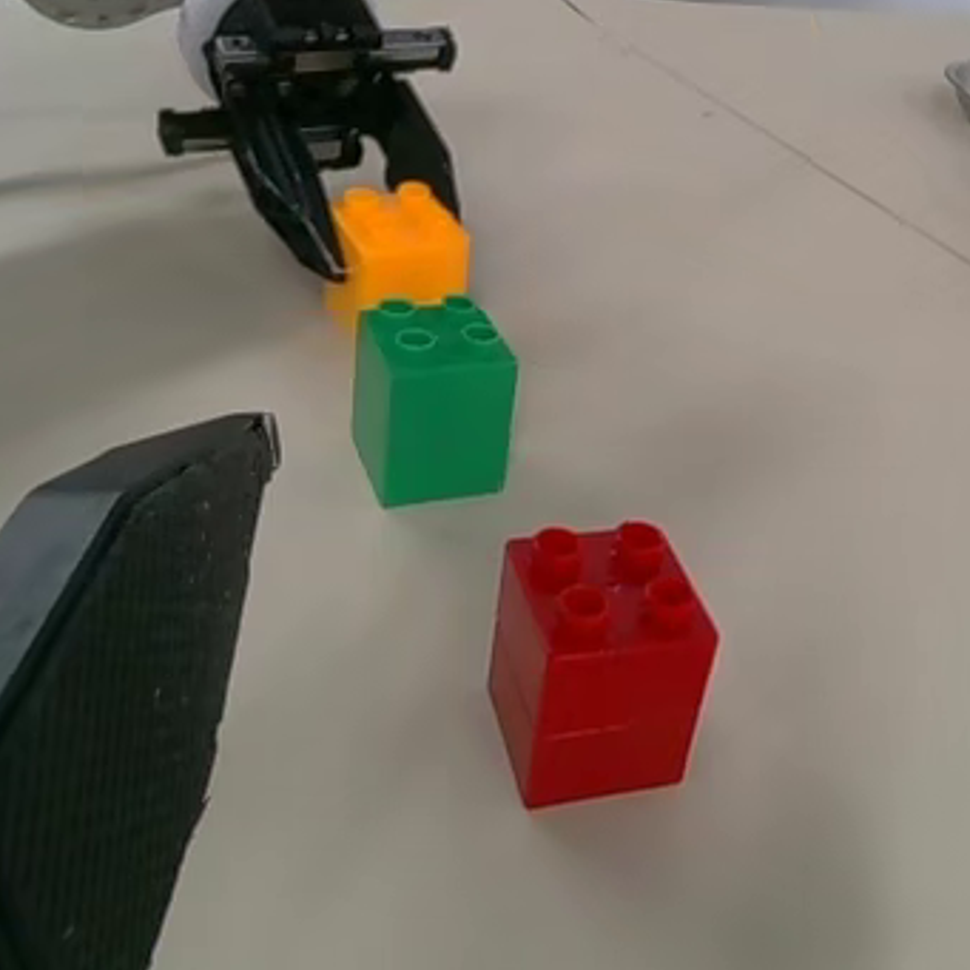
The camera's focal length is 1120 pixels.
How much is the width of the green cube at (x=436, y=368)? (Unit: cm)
4.1cm, roughly.
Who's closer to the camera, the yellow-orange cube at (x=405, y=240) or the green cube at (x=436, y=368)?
Should be the green cube.
